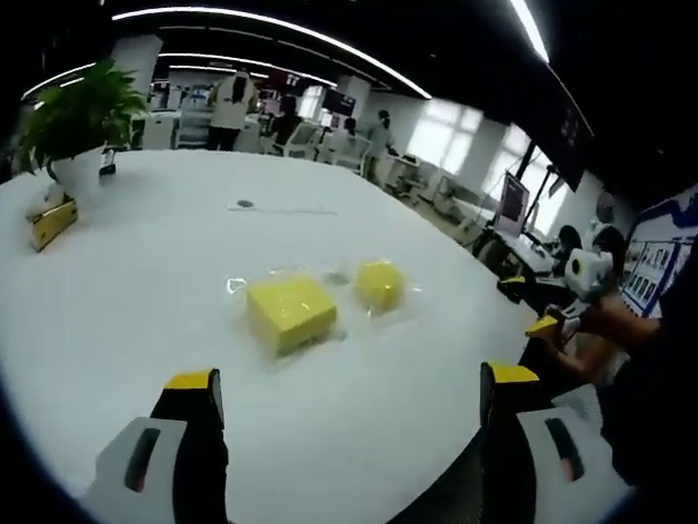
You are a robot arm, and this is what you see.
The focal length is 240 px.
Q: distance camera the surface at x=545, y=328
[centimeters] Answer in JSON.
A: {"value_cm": 24.0}
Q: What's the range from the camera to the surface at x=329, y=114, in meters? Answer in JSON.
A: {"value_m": 3.237}
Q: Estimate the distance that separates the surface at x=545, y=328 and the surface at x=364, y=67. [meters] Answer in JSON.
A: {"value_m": 6.371}
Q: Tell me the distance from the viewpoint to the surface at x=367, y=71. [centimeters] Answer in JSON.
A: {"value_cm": 455.9}
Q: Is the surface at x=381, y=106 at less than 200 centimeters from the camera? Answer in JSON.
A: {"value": false}
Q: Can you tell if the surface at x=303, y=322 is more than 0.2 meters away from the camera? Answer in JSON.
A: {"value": true}
